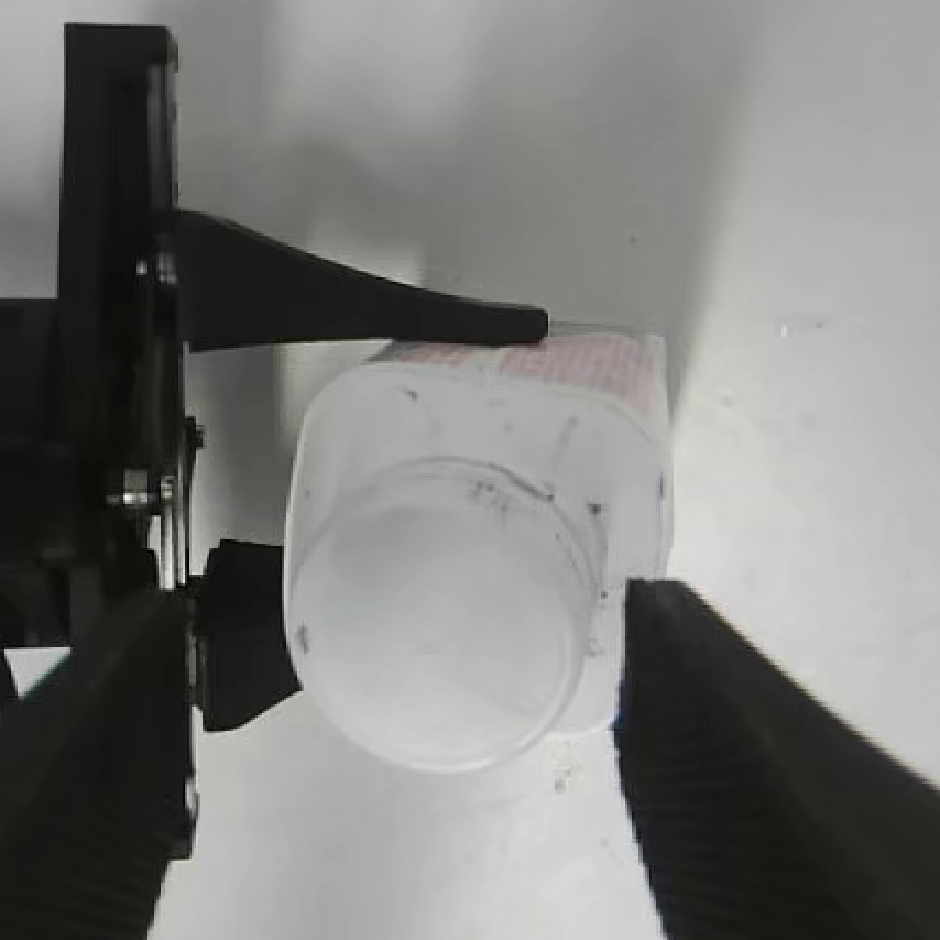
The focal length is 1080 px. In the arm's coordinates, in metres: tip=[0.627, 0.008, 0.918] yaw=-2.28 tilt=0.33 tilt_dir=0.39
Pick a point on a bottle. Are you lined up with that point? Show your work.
Bottle: pixel (558, 399)
Spot straight below the gripper: (449, 593)
Offset right in the picture ≈ 0.008 m
Offset up in the picture ≈ 0.018 m
Picture right, in the arm's axes = (cos(yaw), sin(yaw)) = (cos(-2.28), sin(-2.28)) = (-0.651, -0.759)
Picture up, in the arm's axes = (-sin(yaw), cos(yaw)) = (0.759, -0.651)
Move = offset right × picture right + offset up × picture up = 0.008 × (-0.651, -0.759) + 0.018 × (0.759, -0.651) = (0.008, -0.018) m
New position = tip + move = (0.627, 0.008) + (0.008, -0.018) = (0.635, -0.010) m
Length of the move = √(0.008² + (-0.018)²) = 0.01970 m
Lined up (within 0.02 m)? 0.01970 < 0.02, so yes
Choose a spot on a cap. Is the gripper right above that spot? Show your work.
Cap: pixel (439, 617)
Spot straight below the gripper: (449, 593)
Offset right in the picture ≈ -0.002 m
Offset up in the picture ≈ -0.004 m
Picture right, in the arm's axes = (cos(yaw), sin(yaw)) = (cos(-2.28), sin(-2.28)) = (-0.651, -0.759)
Picture up, in the arm's axes = (-sin(yaw), cos(yaw)) = (0.759, -0.651)
Move = offset right × picture right + offset up × picture up = -0.002 × (-0.651, -0.759) + (-0.004) × (0.759, -0.651) = (-0.002, 0.004) m
New position = tip + move = (0.627, 0.008) + (-0.002, 0.004) = (0.625, 0.012) m
Length of the move = √((-0.002)² + 0.004²) = 0.004 m
Lined up (within 0.02 m)? 0.004 < 0.02, so yes
